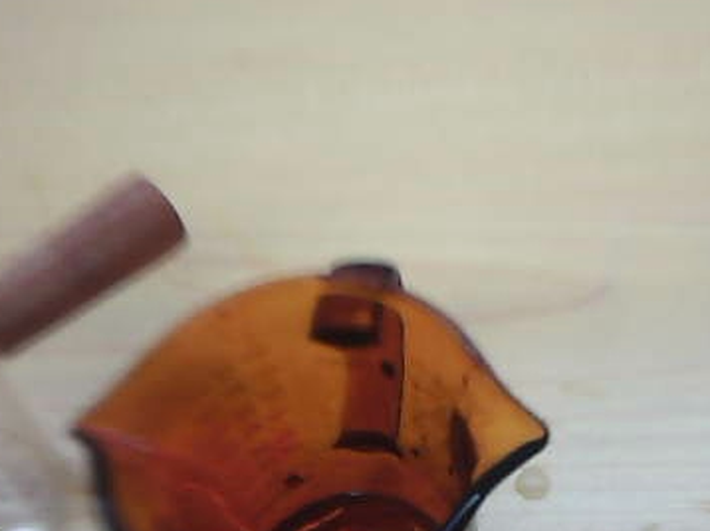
measured depth of the surface at (399, 131): 266 mm.
Euclidean distance the surface at (300, 238) to the cup near (310, 494): 78 mm.
